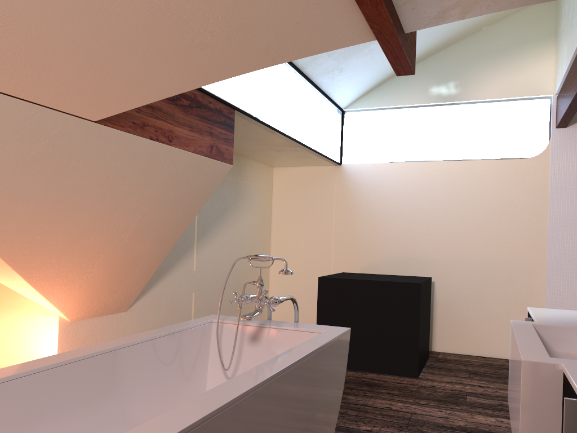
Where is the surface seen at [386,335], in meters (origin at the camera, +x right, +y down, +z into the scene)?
(0.81, 0.81, 4.12)

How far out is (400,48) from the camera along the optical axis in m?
2.44

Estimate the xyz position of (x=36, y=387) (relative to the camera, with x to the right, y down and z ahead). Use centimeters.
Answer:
(-81, 49, 162)

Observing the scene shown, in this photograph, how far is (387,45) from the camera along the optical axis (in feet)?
7.92

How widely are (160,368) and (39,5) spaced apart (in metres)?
1.49

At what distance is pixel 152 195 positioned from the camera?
2.74 metres

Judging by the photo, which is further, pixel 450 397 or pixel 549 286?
pixel 549 286

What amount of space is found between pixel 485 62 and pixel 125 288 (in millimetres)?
4035

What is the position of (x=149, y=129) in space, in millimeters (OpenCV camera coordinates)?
(-670, -516, 2407)

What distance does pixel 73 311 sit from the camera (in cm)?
296

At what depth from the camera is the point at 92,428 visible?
1.84 m

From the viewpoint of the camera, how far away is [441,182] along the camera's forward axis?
504 cm

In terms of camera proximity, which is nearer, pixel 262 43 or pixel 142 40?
pixel 142 40

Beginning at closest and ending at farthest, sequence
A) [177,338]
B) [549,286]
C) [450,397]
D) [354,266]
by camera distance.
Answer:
[177,338] → [450,397] → [549,286] → [354,266]

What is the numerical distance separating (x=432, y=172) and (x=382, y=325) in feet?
5.96

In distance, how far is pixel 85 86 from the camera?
1840mm

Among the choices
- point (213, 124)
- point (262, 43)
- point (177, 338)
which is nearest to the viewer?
point (262, 43)

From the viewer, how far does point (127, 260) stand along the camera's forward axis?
300cm

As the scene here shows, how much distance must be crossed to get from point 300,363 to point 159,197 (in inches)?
55.0

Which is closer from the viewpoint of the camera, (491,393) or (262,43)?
(262,43)

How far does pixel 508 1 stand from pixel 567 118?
7.18 ft

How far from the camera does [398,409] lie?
3.30 metres

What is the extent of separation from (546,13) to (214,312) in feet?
13.9
